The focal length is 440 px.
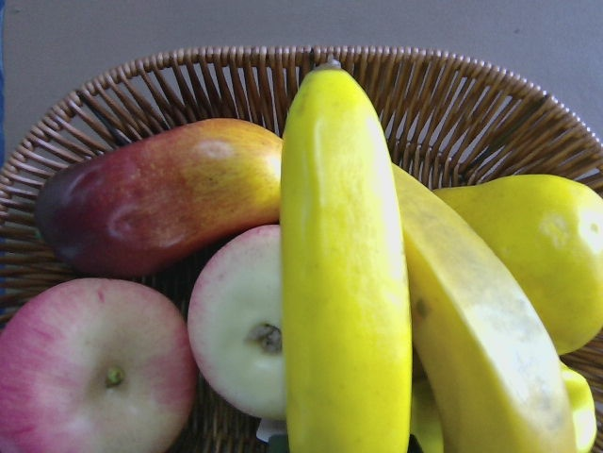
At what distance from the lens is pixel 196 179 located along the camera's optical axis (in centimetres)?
17.9

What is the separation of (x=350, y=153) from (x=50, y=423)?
13.9cm

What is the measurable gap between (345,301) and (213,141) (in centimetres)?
10.6

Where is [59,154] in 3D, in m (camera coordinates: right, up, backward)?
(-0.117, 0.034, -0.209)

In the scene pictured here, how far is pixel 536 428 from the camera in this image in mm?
102

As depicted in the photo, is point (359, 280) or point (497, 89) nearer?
point (359, 280)

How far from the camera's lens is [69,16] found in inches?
9.65

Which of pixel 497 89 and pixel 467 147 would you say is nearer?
pixel 497 89

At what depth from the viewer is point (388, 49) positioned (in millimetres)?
196

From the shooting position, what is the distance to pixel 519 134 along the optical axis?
0.204 m

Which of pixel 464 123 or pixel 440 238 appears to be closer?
pixel 440 238

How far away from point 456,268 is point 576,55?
19.2cm

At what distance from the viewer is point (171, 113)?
21.7 centimetres

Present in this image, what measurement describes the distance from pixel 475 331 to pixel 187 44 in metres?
0.214

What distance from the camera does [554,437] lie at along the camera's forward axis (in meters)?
0.102

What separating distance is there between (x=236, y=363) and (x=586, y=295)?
0.126m

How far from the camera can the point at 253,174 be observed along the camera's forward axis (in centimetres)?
17.9

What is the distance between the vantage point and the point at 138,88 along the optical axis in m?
0.206

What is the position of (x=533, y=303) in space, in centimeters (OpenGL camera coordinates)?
(8.4, -2.8, -15.8)

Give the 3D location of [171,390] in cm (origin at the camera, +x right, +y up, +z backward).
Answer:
(-5.1, -6.4, -17.0)

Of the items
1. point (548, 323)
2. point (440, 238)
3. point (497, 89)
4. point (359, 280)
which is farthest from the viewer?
point (497, 89)

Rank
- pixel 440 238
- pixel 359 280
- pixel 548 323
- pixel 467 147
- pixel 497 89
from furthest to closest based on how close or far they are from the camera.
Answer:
pixel 467 147
pixel 497 89
pixel 548 323
pixel 440 238
pixel 359 280

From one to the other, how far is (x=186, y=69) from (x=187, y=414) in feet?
0.510
